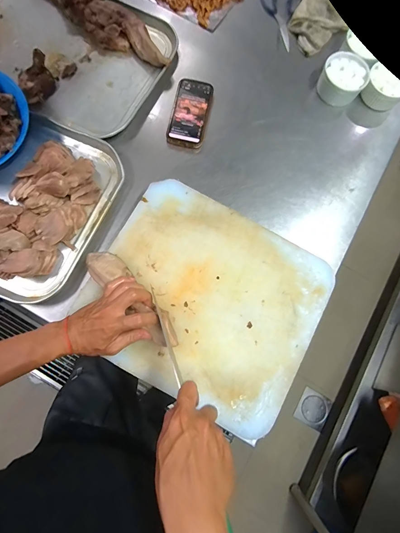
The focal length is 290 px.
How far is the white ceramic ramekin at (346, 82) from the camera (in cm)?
66.6
